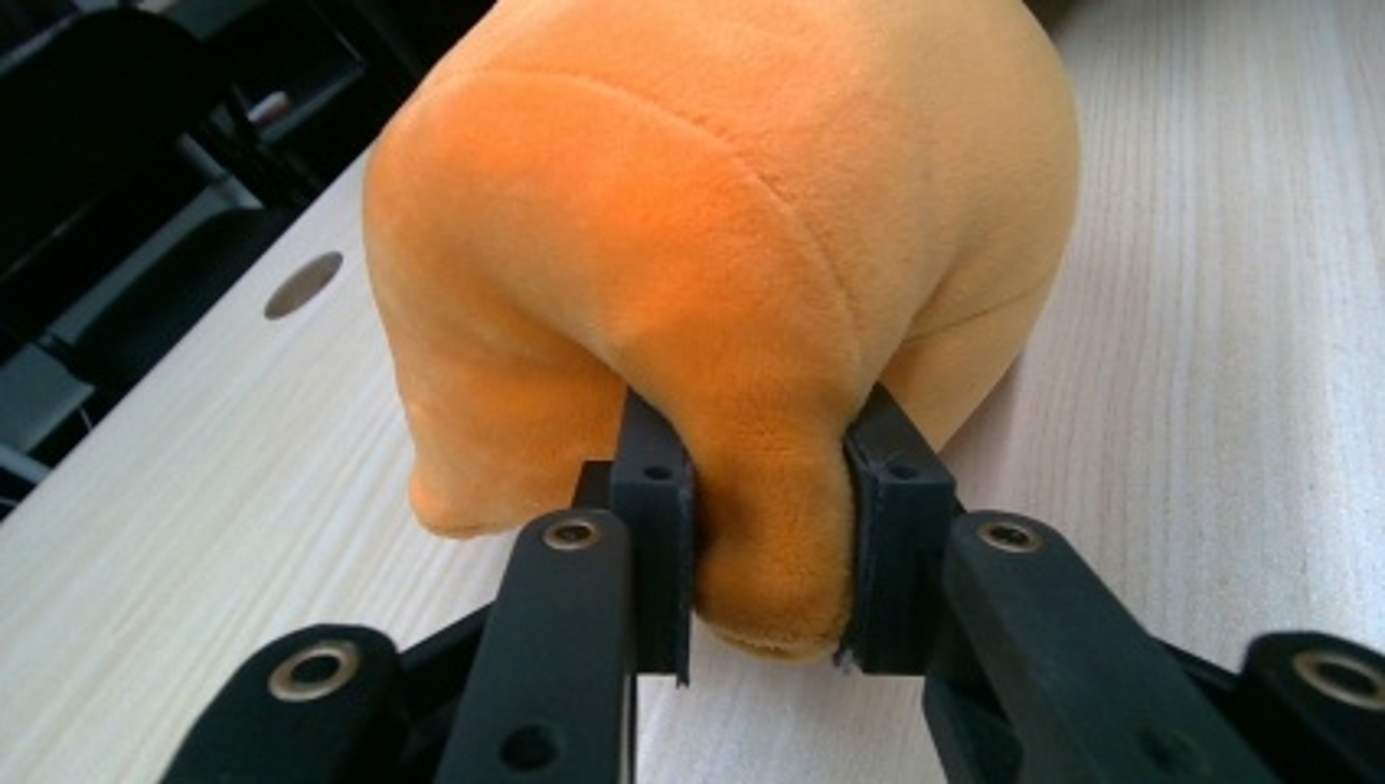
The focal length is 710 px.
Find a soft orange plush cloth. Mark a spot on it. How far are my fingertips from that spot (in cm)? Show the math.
Where the fingertips would meet: pixel (752, 439), depth ≈ 11.4 cm
Soft orange plush cloth: pixel (720, 200), depth ≈ 7.4 cm
Forward = object depth − fingertip depth = 7.4 − 11.4 = -4.0 cm
Right of the fingertips ≈ -0.7 cm
Down from the fingertips ≈ -2.7 cm
Straight-line distance = √(forward² + right² + down²) = √((-4.0)² + (-0.7)² + (-2.7)²) = 4.9 cm
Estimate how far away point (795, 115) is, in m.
0.086
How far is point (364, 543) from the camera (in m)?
0.212
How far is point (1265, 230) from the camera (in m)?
0.152
